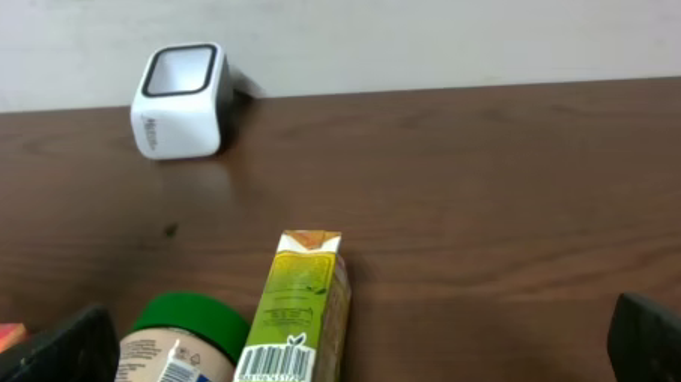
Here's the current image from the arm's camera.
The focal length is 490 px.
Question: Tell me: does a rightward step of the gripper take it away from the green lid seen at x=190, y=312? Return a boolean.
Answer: true

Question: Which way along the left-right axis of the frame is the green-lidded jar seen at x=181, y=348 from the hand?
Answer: left

